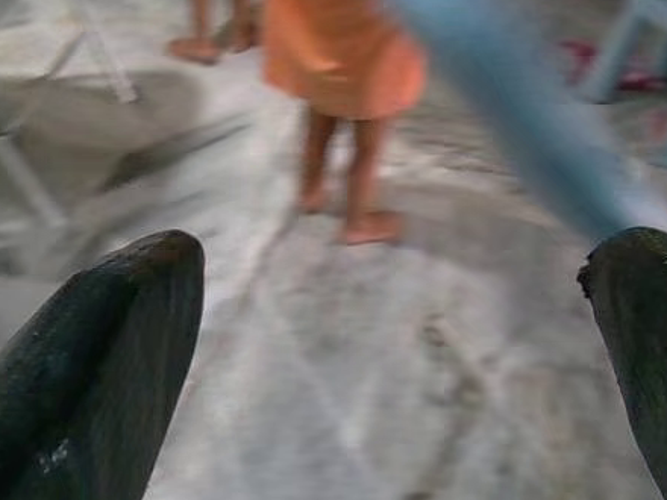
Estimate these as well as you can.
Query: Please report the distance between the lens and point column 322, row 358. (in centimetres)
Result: 97.7 centimetres.
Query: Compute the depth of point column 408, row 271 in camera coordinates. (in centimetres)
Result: 110.0 centimetres.
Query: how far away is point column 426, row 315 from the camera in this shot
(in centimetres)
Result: 103.5 centimetres.
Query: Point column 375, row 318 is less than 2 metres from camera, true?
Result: Yes.
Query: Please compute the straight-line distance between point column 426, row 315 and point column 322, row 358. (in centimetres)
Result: 19.3 centimetres.
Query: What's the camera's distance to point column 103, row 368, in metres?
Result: 0.065 metres.
